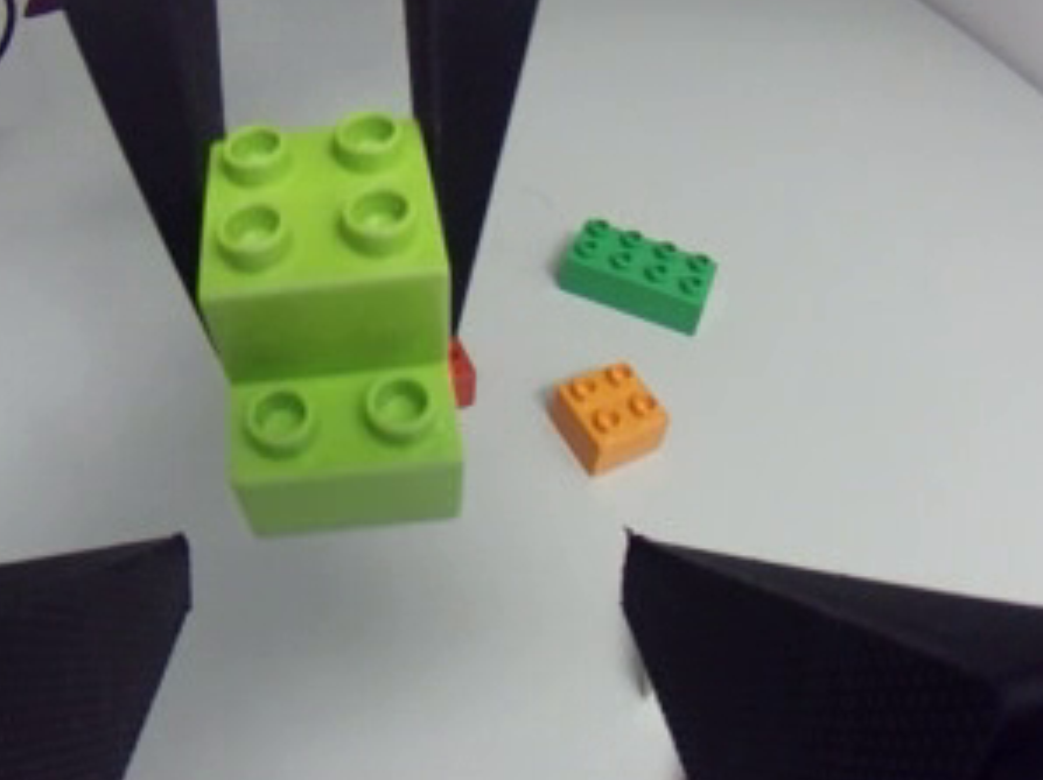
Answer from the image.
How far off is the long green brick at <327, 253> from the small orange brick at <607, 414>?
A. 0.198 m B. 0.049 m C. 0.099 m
A
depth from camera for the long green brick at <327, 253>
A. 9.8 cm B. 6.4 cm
A
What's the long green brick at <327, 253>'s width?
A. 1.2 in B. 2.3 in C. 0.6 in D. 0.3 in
A
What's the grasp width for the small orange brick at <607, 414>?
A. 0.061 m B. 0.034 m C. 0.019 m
B
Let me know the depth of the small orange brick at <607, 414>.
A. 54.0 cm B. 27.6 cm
B
